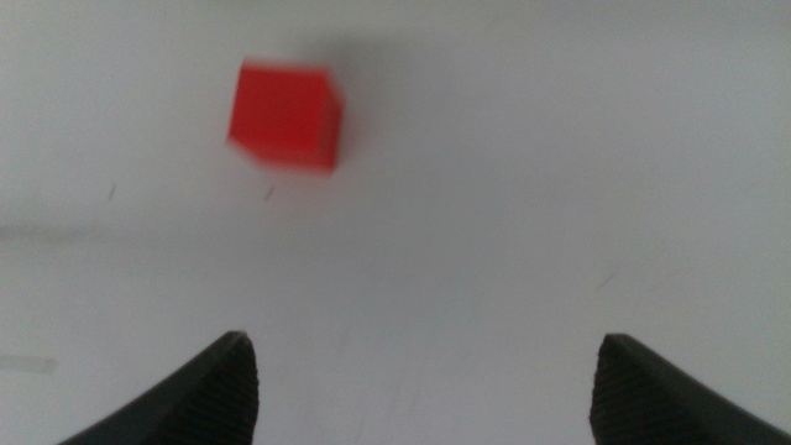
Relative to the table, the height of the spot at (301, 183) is 0.0 in.
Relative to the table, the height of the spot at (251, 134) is 2.6 in.
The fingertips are 8.9 in off the table.
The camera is 13.7 in above the table.
